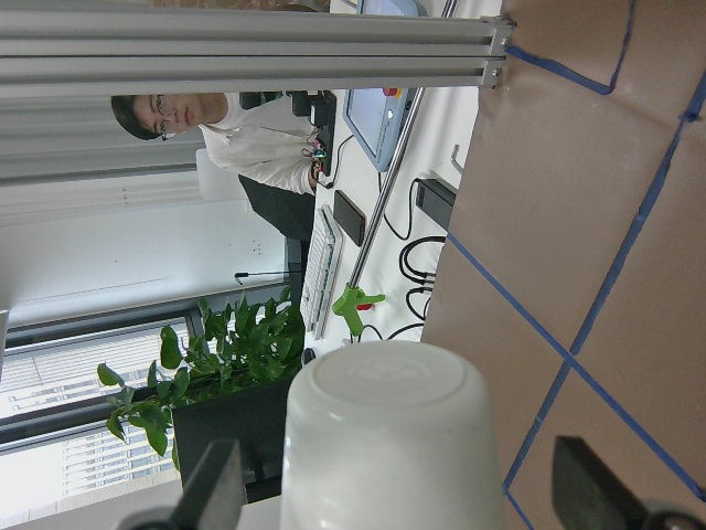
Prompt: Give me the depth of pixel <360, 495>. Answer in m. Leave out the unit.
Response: 0.121

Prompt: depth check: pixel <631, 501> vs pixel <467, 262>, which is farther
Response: pixel <467, 262>

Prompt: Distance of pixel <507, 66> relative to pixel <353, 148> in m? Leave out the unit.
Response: 0.600

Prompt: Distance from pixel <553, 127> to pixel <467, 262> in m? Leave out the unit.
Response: 0.216

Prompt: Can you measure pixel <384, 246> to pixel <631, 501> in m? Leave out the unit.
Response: 0.934

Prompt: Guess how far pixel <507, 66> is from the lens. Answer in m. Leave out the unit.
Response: 0.532

